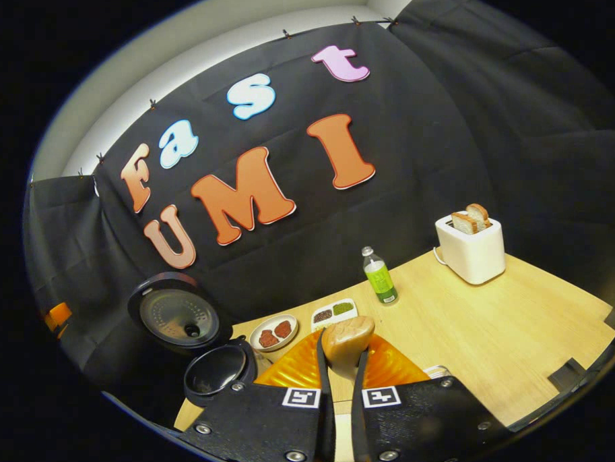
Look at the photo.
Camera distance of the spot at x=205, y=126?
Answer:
Roughly 74.0 cm from the viewpoint.
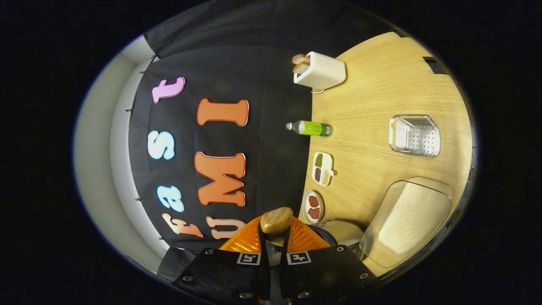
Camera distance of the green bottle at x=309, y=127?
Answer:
Roughly 51.8 cm from the viewpoint.
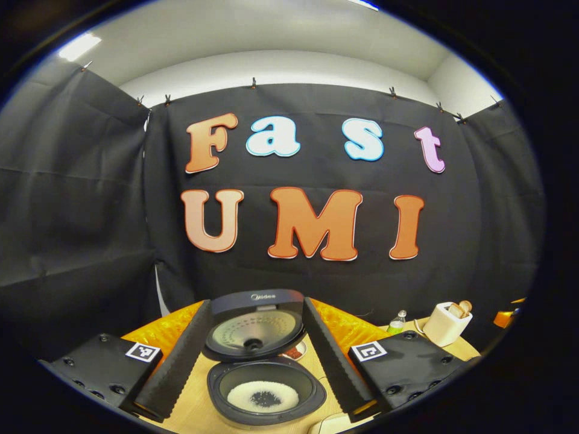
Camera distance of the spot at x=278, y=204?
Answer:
Roughly 79.3 cm from the viewpoint.
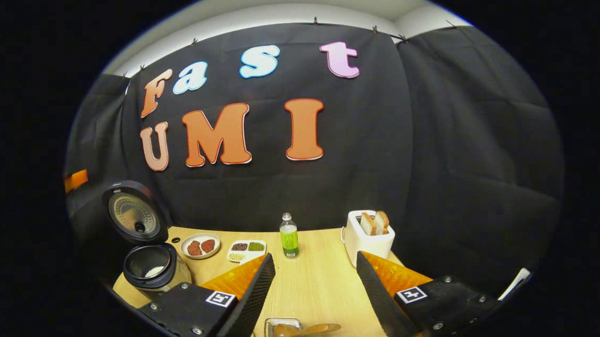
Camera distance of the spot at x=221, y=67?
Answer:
Roughly 64.6 cm from the viewpoint.
